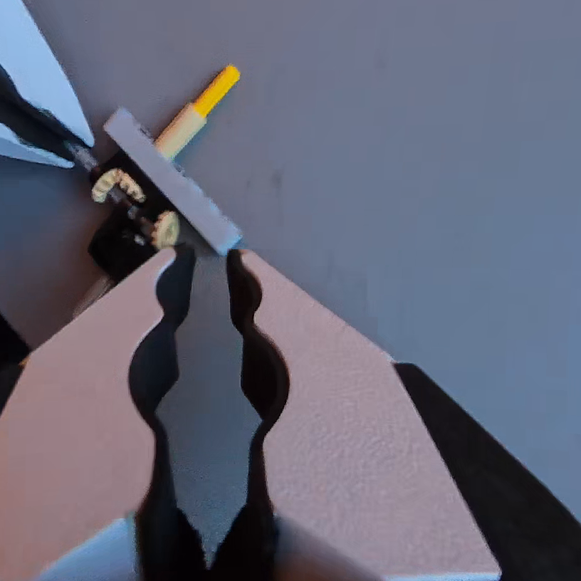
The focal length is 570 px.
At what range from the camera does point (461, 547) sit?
0.069 metres

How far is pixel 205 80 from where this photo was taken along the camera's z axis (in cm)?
17.1

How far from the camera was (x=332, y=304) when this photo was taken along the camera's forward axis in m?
0.172

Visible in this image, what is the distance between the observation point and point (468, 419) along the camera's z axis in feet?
0.287

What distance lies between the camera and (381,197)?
164mm

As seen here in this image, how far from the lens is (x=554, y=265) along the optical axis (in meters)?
0.155

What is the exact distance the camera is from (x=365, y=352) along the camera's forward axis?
0.100 metres

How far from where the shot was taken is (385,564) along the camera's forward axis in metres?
0.066

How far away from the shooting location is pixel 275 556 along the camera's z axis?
70 millimetres
